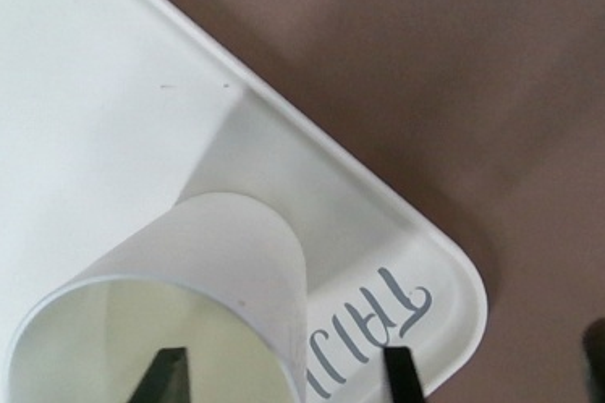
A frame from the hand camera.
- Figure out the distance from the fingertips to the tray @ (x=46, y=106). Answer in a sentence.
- I'd put it at 5.1 inches.
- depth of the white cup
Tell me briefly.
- Around 5.6 inches.
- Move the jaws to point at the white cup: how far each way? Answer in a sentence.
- You'd go 0.6 inches to the left and 1.2 inches up.
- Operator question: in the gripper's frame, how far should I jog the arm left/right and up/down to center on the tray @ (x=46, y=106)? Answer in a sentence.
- To center the tray @ (x=46, y=106) on the tool axis, the gripper moves 3.4 inches to the left and 2.7 inches up.
